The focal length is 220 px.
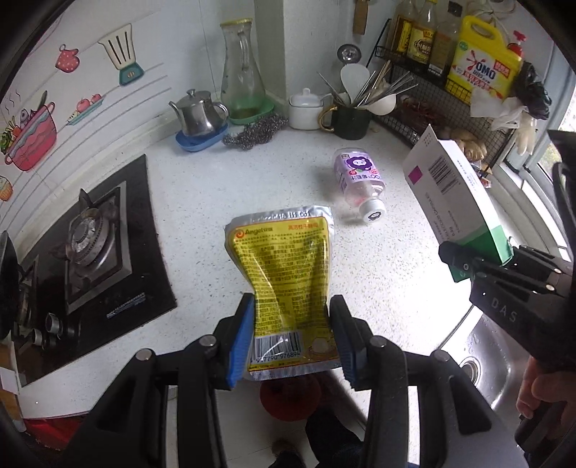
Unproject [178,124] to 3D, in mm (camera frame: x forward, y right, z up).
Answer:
(465, -295, 306)

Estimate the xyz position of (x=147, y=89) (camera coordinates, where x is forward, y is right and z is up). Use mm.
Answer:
(350, -345, 364)

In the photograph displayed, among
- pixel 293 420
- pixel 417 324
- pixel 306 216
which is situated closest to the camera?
pixel 306 216

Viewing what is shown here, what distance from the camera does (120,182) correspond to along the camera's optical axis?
0.387m

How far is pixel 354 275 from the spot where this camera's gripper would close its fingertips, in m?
0.182

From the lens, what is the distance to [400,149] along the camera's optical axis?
436 millimetres

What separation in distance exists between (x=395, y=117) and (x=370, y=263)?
0.375m

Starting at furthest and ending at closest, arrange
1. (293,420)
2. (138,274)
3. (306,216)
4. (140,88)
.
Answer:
(293,420)
(140,88)
(138,274)
(306,216)

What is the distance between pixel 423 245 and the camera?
312 mm

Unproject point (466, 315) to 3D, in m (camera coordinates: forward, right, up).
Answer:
(0.249, 0.272, -0.116)

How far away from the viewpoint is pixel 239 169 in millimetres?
394

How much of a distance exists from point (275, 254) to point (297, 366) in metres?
0.059

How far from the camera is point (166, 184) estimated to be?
1.250 feet

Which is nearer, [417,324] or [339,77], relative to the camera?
[417,324]

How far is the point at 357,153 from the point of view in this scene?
13.53 inches

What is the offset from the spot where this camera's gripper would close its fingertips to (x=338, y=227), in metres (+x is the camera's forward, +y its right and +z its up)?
(0.198, 0.072, 0.055)

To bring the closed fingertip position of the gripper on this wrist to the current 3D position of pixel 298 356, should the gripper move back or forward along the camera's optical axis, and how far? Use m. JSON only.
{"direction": "back", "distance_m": 0.028}

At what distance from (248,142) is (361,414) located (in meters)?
0.499

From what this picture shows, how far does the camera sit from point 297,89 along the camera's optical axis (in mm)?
434

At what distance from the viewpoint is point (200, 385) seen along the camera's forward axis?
5.2cm

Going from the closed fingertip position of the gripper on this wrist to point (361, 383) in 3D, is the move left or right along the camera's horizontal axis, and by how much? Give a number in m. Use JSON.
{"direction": "right", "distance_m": 0.024}

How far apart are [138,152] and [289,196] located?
1.447 feet

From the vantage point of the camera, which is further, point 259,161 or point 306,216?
point 259,161

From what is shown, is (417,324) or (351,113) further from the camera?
(351,113)

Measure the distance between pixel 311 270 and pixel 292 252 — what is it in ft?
0.044

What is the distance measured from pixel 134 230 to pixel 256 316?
344 mm

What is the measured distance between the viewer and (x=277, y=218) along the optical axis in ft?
0.372
